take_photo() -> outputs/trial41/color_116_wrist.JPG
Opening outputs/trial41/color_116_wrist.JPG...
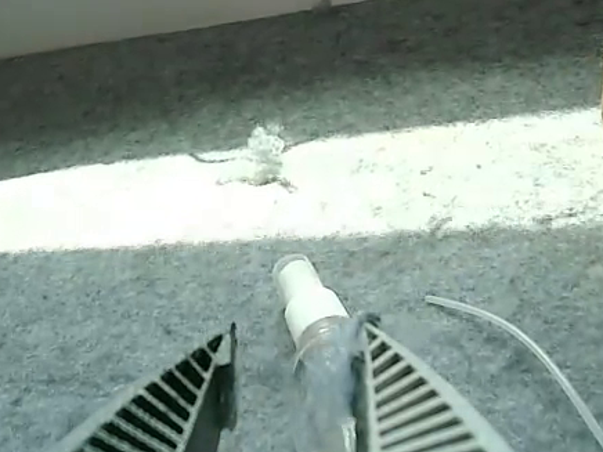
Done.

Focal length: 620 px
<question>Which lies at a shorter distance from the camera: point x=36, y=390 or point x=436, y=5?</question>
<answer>point x=36, y=390</answer>
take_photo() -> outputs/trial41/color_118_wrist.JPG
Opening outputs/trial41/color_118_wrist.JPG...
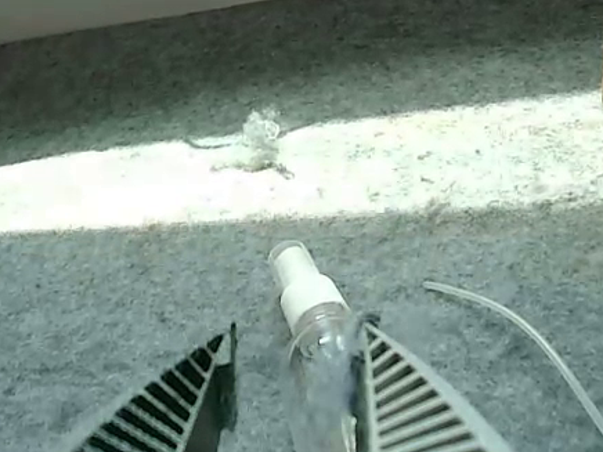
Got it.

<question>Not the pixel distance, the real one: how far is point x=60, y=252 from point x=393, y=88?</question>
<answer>19.7 cm</answer>
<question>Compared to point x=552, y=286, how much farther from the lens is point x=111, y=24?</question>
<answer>21.2 cm</answer>
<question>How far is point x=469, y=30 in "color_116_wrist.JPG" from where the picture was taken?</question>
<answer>39.3 cm</answer>
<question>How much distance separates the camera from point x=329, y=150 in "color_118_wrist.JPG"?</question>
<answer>32.1 cm</answer>
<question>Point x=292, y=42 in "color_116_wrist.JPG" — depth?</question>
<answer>42.0 cm</answer>
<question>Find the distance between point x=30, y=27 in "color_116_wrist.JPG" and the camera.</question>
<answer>45.9 cm</answer>
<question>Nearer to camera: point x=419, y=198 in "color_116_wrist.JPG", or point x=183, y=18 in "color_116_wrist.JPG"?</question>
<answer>point x=419, y=198 in "color_116_wrist.JPG"</answer>
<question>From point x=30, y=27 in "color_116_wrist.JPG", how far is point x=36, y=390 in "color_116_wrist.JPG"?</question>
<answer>31.3 cm</answer>
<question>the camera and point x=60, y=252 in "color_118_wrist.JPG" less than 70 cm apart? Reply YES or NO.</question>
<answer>YES</answer>
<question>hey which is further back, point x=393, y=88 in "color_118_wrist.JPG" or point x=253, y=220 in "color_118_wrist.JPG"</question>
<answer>point x=393, y=88 in "color_118_wrist.JPG"</answer>
